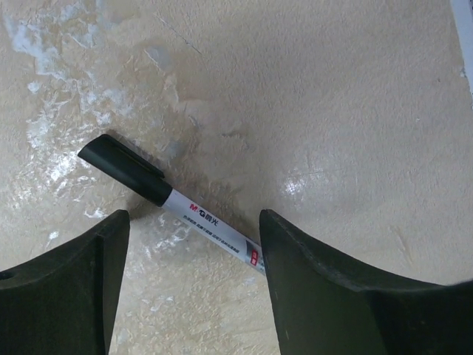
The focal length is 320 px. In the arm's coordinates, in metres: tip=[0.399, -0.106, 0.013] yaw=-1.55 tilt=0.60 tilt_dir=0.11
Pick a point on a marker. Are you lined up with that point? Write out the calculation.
Marker: at (105, 153)
Where the gripper would land, going straight down: (193, 215)
Gap right in the picture ≈ -0.037 m
Gap up in the picture ≈ 0.031 m
Picture right, in the arm's axes = (cos(yaw), sin(yaw)) = (cos(-1.55), sin(-1.55)) = (0.021, -1.000)
Picture up, in the arm's axes = (-sin(yaw), cos(yaw)) = (1.000, 0.021)
Move = gap right · picture right + gap up · picture up = -0.037 · (0.021, -1.000) + 0.031 · (1.000, 0.021) = (0.030, 0.038) m
Goal = tip + move = (0.399, -0.106) + (0.030, 0.038) = (0.429, -0.068) m
Distance to move = √(0.030² + 0.038²) = 0.048 m
Lined up (within 0.02 m)? 0.048 ≥ 0.02, so no
